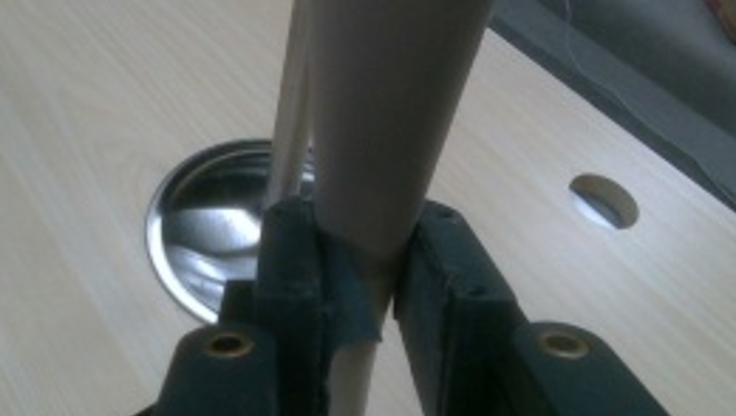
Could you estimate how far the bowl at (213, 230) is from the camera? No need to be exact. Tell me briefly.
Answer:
About 35 cm.
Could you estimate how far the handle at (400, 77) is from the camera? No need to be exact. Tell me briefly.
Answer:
About 7 cm.
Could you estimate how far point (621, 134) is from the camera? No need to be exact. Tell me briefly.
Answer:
About 51 cm.
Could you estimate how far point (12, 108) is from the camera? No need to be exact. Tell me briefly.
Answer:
About 37 cm.
